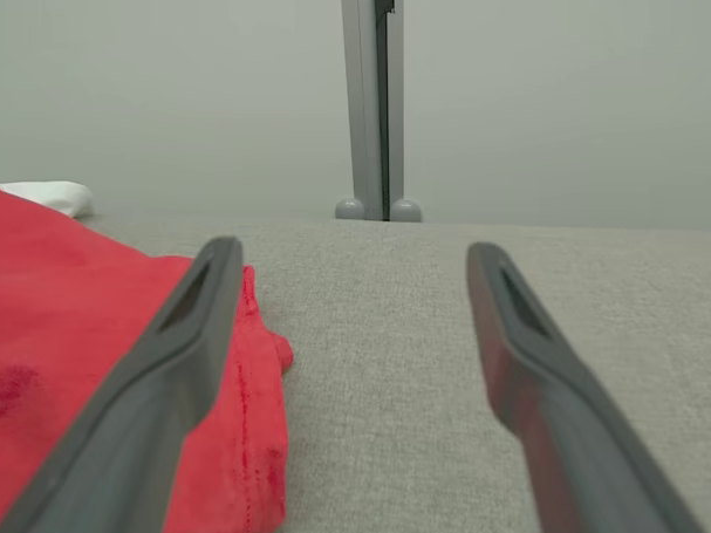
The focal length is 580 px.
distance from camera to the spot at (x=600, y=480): 0.065m
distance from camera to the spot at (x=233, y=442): 0.201m
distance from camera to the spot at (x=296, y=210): 0.740m
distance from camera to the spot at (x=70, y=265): 0.313m
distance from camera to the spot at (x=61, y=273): 0.279m
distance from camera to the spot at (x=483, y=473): 0.225m
